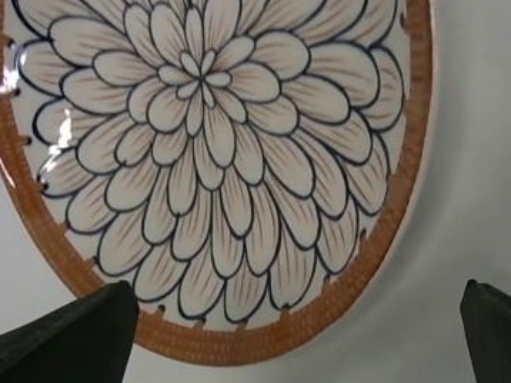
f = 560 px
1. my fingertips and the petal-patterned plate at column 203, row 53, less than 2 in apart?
nope
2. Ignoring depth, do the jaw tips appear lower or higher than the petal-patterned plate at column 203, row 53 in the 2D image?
lower
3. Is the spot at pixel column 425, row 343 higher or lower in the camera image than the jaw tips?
lower
